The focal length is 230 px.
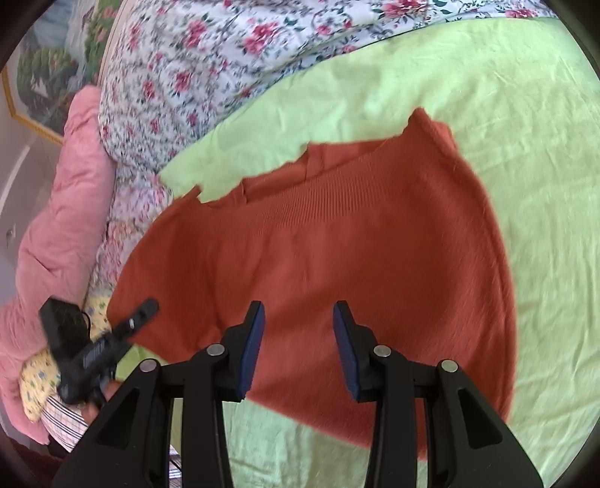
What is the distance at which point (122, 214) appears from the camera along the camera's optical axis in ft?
1.875

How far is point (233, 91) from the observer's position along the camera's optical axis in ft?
0.967

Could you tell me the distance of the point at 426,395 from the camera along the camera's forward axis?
6.3 cm

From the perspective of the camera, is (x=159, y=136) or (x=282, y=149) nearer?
(x=282, y=149)

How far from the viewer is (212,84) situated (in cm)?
28.8

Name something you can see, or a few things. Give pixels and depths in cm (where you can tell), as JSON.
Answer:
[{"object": "bed", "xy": [544, 124]}, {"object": "rust-red knit garment", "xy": [375, 255], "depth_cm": 19.2}]

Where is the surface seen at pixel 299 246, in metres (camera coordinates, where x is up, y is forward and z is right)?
(0.004, 0.256, 0.001)

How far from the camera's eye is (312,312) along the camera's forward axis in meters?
0.218

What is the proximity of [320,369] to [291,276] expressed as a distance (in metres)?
0.103

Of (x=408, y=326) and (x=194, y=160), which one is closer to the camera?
(x=408, y=326)

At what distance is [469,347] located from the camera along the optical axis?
0.348ft

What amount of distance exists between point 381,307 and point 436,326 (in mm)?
51

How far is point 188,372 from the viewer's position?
64 millimetres

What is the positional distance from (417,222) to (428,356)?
10.1 centimetres

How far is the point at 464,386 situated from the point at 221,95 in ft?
1.424

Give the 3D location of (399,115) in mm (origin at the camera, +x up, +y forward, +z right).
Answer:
(150, 210, 112)

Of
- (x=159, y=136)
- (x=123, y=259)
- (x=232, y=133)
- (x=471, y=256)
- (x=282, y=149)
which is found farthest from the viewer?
(x=123, y=259)

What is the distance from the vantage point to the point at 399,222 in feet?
0.597
